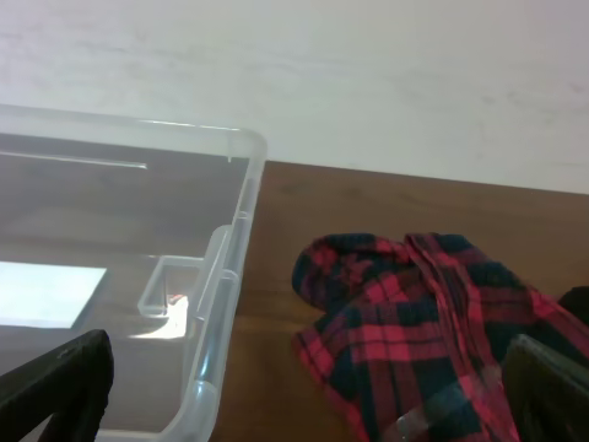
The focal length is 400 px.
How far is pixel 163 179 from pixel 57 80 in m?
0.344

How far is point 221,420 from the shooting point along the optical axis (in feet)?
0.848

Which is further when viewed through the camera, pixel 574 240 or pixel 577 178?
pixel 577 178

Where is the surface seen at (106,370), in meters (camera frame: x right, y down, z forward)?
(-0.045, 0.035, 0.096)

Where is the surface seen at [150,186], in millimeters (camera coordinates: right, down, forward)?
(-126, -31, 353)

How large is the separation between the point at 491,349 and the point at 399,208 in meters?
0.292

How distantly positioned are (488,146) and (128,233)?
0.519m

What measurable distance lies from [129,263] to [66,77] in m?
0.354

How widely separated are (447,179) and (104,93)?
1.735ft

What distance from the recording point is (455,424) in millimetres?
218

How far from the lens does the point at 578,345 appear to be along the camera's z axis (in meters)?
0.248

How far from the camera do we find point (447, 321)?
0.272 m

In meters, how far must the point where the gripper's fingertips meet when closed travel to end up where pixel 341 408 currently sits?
0.191

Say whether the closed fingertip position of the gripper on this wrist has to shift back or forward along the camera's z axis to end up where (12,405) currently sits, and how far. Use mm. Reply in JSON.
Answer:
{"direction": "back", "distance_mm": 29}

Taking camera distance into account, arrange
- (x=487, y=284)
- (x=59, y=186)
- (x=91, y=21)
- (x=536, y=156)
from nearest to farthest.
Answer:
(x=487, y=284)
(x=59, y=186)
(x=91, y=21)
(x=536, y=156)

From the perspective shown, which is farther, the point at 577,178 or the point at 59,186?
the point at 577,178

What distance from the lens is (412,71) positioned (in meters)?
0.545

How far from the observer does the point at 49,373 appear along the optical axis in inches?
2.94

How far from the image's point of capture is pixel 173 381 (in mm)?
267

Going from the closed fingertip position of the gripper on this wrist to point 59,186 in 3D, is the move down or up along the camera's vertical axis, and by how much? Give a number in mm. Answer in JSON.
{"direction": "up", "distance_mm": 64}

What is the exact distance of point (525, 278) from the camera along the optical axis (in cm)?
42.1

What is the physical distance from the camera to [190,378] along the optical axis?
0.126 m

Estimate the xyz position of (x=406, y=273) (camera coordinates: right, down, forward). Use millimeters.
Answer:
(91, 42, 321)

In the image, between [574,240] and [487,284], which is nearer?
[487,284]

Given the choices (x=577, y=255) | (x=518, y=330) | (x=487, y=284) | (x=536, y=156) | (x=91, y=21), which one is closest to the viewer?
(x=518, y=330)

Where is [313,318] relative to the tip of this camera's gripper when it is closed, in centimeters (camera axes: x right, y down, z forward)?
(1.4, 5.0, 24.9)

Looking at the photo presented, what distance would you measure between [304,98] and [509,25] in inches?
11.35
